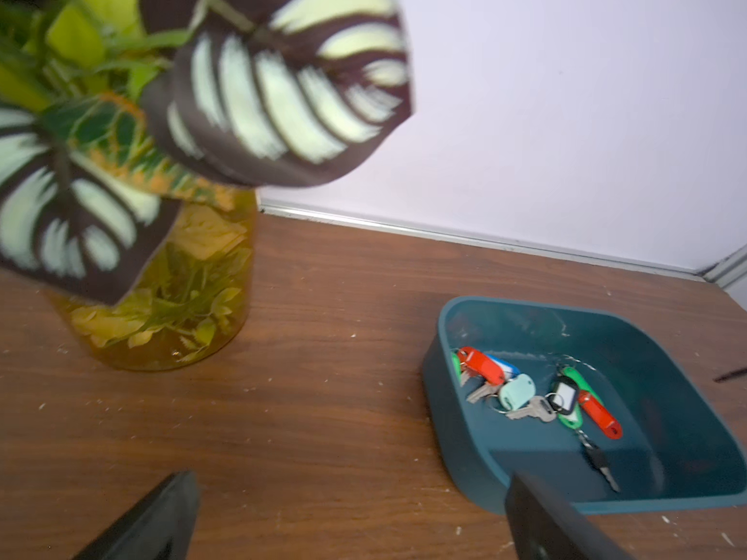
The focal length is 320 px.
[request] Which side edge, right or left, would the pale-tagged key at (536, 410) leave the frame through if it took the longest horizontal path out?
Options: left | right
[reply] left
[request] Suppose the pale-tagged key at (536, 410) gets nudged to the left in the picture; would it end up more centred?
Options: yes | no
[reply] yes
